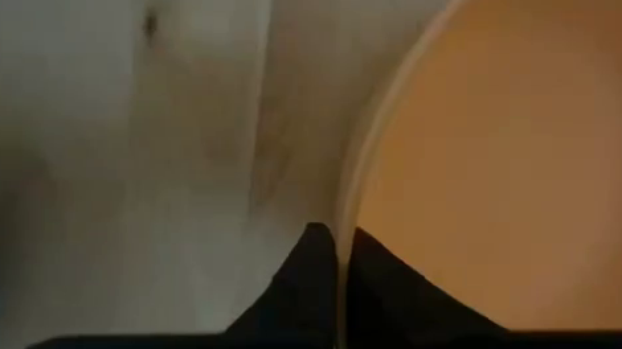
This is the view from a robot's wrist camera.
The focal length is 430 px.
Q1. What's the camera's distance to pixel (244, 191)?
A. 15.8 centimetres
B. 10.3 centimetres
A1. A. 15.8 centimetres

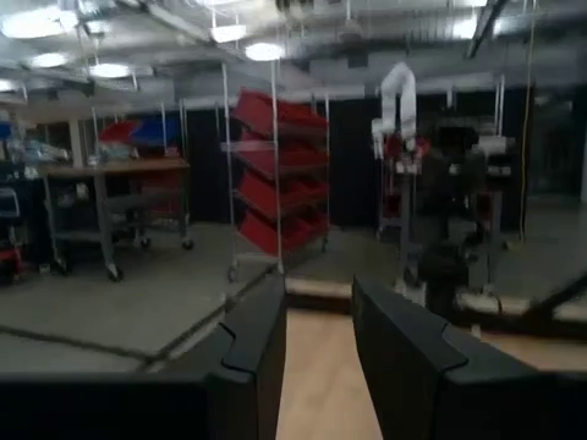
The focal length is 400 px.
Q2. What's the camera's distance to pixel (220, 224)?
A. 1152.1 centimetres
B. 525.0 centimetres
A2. B. 525.0 centimetres

